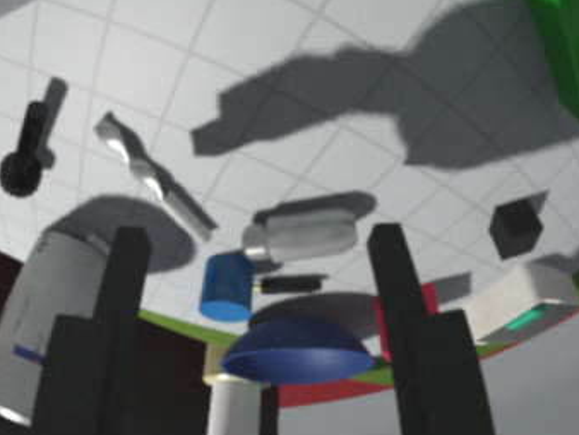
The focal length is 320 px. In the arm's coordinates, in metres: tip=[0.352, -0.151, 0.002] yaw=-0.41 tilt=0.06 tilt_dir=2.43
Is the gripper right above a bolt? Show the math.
Bolt: at (21, 172)
Where the gripper would land: (263, 168)
Gap right in the image ≈ -0.115 m
Gap up in the image ≈ 0.010 m
Image right, in the arm's axes = (cos(yaw), sin(yaw)) = (cos(-0.41), sin(-0.41)) = (0.917, -0.399)
Image up, in the arm's axes = (-sin(yaw), cos(yaw)) = (0.399, 0.917)
Move = gap right × image right + gap up × image up = -0.115 × (0.917, -0.399) + 0.010 × (0.399, 0.917) = (-0.101, 0.055) m
Target = tip + move = (0.352, -0.151) + (-0.101, 0.055) = (0.251, -0.096) m
Length of the move = √((-0.101)² + 0.055²) = 0.115 m
Lined up (within 0.02 m)? 0.115 ≥ 0.02, so no
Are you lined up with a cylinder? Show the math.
Cylinder: at (226, 288)
Where the gripper would land: (263, 168)
Gap right in the image ≈ -0.018 m
Gap up in the image ≈ -0.064 m
Image right, in the arm's axes = (cos(yaw), sin(yaw)) = (cos(-0.41), sin(-0.41)) = (0.917, -0.399)
Image up, in the arm's axes = (-sin(yaw), cos(yaw)) = (0.399, 0.917)
Move = gap right × image right + gap up × image up = -0.018 × (0.917, -0.399) + (-0.064) × (0.399, 0.917) = (-0.042, -0.052) m
Target = tip + move = (0.352, -0.151) + (-0.042, -0.052) = (0.310, -0.203) m
Length of the move = √((-0.042)² + (-0.052)²) = 0.067 m
Lined up (within 0.02 m)? 0.067 ≥ 0.02, so no
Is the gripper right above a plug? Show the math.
Plug: at (302, 235)
Where the gripper would land: (263, 168)
Gap right in the image ≈ 0.018 m
Gap up in the image ≈ -0.022 m
Image right, in the arm's axes = (cos(yaw), sin(yaw)) = (cos(-0.41), sin(-0.41)) = (0.917, -0.399)
Image up, in the arm's axes = (-sin(yaw), cos(yaw)) = (0.399, 0.917)
Move = gap right × image right + gap up × image up = 0.018 × (0.917, -0.399) + (-0.022) × (0.399, 0.917) = (0.008, -0.027) m
Target = tip + move = (0.352, -0.151) + (0.008, -0.027) = (0.360, -0.178) m
Length of the move = √(0.008² + (-0.027)²) = 0.028 m
Lined up (within 0.02 m)? 0.028 ≥ 0.02, so no
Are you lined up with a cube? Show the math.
Cube: at (514, 228)
Where the gripper would land: (263, 168)
Gap right in the image ≈ 0.137 m
Gap up in the image ≈ -0.019 m
Image right, in the arm's axes = (cos(yaw), sin(yaw)) = (cos(-0.41), sin(-0.41)) = (0.917, -0.399)
Image up, in the arm's axes = (-sin(yaw), cos(yaw)) = (0.399, 0.917)
Move = gap right × image right + gap up × image up = 0.137 × (0.917, -0.399) + (-0.019) × (0.399, 0.917) = (0.118, -0.072) m
Target = tip + move = (0.352, -0.151) + (0.118, -0.072) = (0.470, -0.223) m
Length of the move = √(0.118² + (-0.072)²) = 0.138 m
Lined up (within 0.02 m)? 0.138 ≥ 0.02, so no
